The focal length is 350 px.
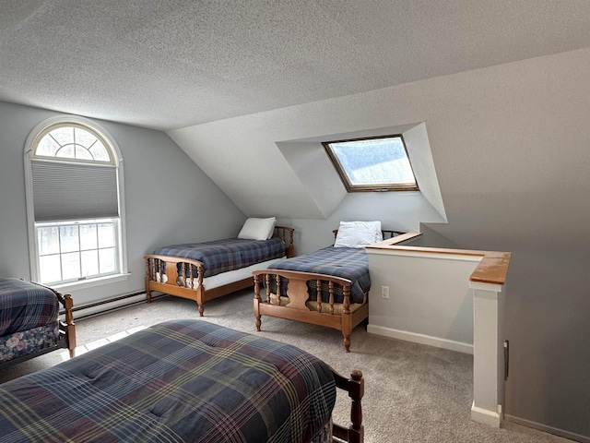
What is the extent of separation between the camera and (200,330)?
5.48 ft

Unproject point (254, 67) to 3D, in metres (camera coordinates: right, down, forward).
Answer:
(-0.29, -1.09, 2.48)

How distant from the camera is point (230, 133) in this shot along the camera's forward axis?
165 inches

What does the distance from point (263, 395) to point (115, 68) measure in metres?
2.43

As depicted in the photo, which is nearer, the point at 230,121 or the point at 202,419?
the point at 202,419

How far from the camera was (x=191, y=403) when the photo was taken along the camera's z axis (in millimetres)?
1088

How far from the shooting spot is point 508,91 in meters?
2.59

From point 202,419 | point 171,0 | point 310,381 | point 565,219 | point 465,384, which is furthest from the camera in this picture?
point 565,219

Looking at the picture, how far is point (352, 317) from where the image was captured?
301cm

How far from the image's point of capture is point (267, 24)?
1.89 m

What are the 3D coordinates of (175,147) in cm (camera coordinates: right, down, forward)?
(-165, -102, 480)

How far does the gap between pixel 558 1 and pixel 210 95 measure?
2.48 metres

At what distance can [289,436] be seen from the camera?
1157mm

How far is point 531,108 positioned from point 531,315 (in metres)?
2.64

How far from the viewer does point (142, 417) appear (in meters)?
1.03

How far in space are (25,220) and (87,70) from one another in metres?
1.79

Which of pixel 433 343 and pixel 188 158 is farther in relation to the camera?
pixel 188 158

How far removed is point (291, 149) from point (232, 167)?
1019 mm

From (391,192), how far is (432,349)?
2.31 metres

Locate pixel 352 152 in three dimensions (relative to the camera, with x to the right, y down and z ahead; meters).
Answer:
(0.76, -0.91, 4.60)

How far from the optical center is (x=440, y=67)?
8.18 feet

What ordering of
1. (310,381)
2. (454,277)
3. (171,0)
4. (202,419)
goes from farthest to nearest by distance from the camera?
(454,277) > (171,0) > (310,381) > (202,419)

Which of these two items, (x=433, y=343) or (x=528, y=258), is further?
(x=528, y=258)
